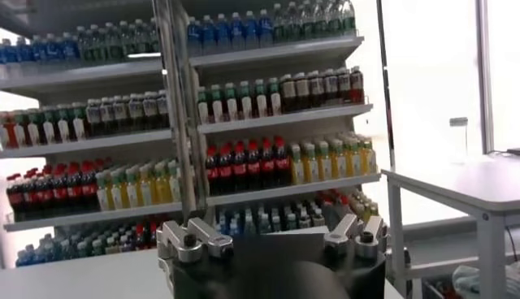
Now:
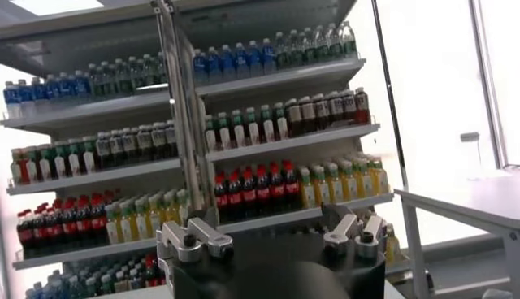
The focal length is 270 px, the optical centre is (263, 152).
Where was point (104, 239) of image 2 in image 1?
[95, 205]
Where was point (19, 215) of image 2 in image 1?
[8, 179]
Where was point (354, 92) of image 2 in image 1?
[350, 70]
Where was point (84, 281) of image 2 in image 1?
[76, 245]
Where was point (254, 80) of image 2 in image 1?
[250, 52]
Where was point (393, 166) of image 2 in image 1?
[382, 148]
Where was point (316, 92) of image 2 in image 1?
[312, 68]
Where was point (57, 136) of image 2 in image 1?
[45, 100]
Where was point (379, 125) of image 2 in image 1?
[372, 106]
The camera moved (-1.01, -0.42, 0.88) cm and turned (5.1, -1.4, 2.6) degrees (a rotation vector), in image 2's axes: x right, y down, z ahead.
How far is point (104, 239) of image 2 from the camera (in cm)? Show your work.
In image 1: (95, 205)
Lens distortion: small
With the camera's turn undone = (95, 205) rotated by (-5.1, 1.4, -2.6) degrees = (103, 237)
Parallax in y = 237 − 239 = -2 px, too small to triangulate
Depth ≈ 131.4 cm
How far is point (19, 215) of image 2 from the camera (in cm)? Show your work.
In image 1: (8, 179)
Lens distortion: small
With the camera's turn undone = (8, 179) rotated by (-5.1, 1.4, -2.6) degrees = (19, 214)
Parallax in y = 214 − 215 = -1 px, too small to triangulate
Depth ≈ 131.2 cm
